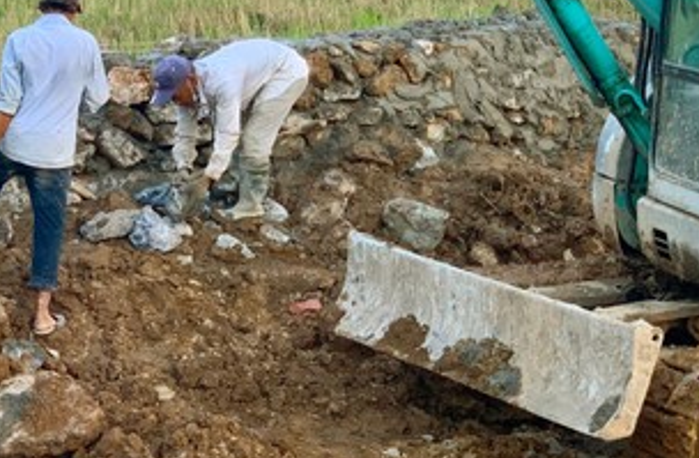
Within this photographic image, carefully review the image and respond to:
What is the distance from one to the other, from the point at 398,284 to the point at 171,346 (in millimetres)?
1158

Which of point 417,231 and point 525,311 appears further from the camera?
point 417,231

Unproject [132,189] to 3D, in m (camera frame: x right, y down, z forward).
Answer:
(-1.18, -0.21, 10.88)

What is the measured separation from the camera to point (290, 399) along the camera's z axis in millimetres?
8925

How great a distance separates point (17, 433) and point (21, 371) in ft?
1.97

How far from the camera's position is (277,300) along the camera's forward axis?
994 centimetres

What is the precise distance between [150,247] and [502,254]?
1.97 meters

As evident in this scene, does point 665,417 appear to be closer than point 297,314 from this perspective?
Yes

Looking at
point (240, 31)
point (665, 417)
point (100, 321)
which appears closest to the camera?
point (665, 417)

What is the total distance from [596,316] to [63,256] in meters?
3.06

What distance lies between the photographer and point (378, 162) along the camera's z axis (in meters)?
11.6

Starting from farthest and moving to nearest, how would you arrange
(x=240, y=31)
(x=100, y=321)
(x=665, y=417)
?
1. (x=240, y=31)
2. (x=100, y=321)
3. (x=665, y=417)

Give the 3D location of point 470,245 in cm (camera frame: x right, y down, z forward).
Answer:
(65, 9, 1093)

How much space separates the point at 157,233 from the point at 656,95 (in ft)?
9.68

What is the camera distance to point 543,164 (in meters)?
12.6

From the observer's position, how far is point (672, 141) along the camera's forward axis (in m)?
8.30

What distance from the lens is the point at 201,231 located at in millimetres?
10543

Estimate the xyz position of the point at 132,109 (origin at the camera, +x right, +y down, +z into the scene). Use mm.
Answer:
(-1198, -660, 11049)

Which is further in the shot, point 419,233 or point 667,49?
point 419,233

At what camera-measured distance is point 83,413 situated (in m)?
8.22

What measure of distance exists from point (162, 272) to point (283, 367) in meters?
1.05

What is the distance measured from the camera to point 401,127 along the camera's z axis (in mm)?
11973

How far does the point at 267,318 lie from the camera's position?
9741mm
